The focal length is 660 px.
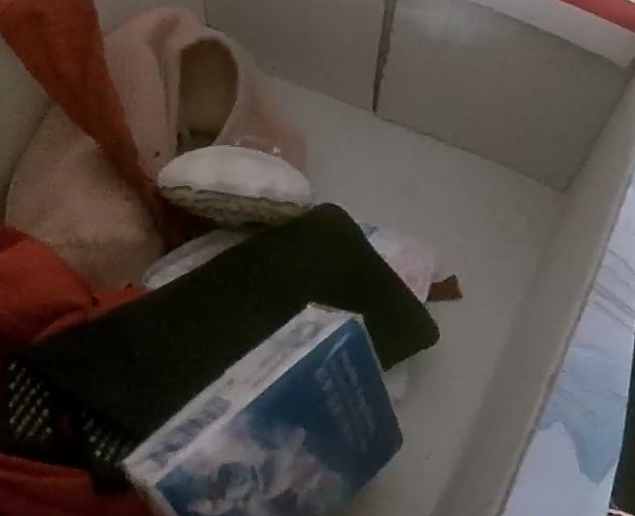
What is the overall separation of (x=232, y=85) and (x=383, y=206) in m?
0.08

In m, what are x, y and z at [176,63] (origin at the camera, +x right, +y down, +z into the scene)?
(-0.057, -0.077, 0.250)

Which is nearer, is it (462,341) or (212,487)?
(212,487)

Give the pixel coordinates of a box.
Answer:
(524, 358)

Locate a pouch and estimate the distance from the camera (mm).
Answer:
[221, 313], 196 mm

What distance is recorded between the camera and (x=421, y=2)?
243mm

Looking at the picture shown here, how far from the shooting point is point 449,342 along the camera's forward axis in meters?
0.24

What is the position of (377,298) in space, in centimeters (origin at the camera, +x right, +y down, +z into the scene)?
(2.0, 1.4, 22.0)

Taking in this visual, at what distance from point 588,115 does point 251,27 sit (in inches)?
6.13

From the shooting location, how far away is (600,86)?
225mm

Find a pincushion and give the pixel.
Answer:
[234,181]

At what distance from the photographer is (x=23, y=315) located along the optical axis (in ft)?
0.60

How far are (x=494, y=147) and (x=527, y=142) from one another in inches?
0.67

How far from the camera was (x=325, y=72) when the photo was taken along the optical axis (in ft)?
0.98

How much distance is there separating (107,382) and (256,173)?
0.08 meters

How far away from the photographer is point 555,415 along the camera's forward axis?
230 mm

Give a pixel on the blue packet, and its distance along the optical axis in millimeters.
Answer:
(275,447), 157 millimeters

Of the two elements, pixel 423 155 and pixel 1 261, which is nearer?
pixel 1 261

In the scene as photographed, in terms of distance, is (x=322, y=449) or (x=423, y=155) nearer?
(x=322, y=449)

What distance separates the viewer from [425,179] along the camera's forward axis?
28.4 centimetres

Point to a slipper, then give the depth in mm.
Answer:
(213, 83), 263 mm

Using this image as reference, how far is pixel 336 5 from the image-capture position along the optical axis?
0.27 metres
